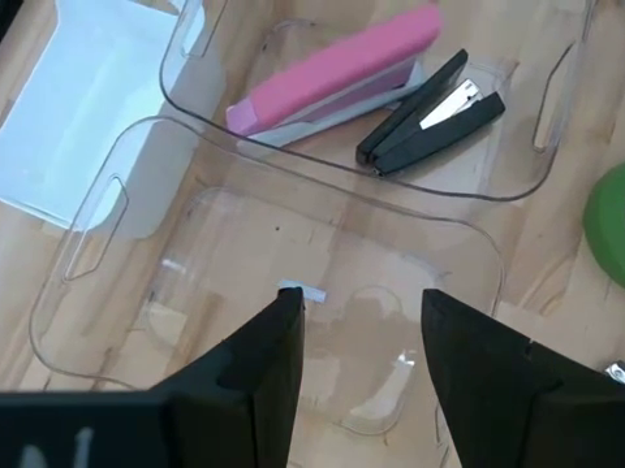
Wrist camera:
Question: Say the depth of the spot at x=64, y=376. (in mm) Digits only.
Answer: 360

Question: What is the Euclidean distance between the spot at x=383, y=376 and the spot at x=5, y=152 (mm)? Digits only.
Answer: 356

Question: Tell me the distance from the camera to the spot at x=426, y=108. (in mm) Digits only.
Answer: 360

Question: How far off is the spot at x=375, y=135 from whoever took this picture (mm)? Digits only.
Answer: 347

Question: Estimate the distance from the camera to the spot at x=383, y=376. (in mm) Digits only.
Answer: 332

Question: What's the distance to the spot at x=541, y=229 from the camera position (mm)? Digits only.
Answer: 339

Question: What distance separates the spot at x=499, y=191 from the camera (mm)? Digits only.
Answer: 349

Question: For this image, determine the depth of the spot at x=5, y=152. (in mm) Digits only.
Answer: 351

